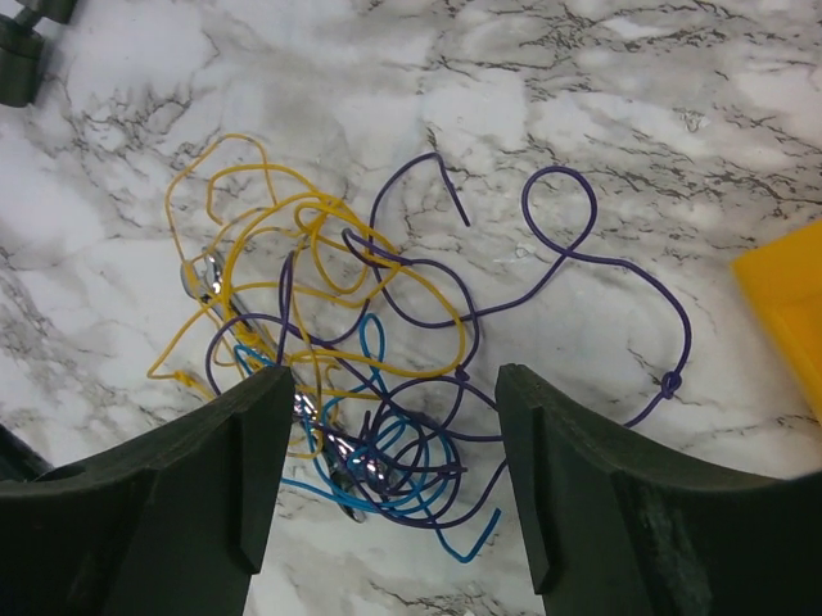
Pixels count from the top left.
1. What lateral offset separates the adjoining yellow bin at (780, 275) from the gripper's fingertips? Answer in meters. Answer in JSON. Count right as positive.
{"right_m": 0.098}
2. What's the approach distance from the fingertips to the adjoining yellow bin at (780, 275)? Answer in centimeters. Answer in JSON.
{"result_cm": 0.6}
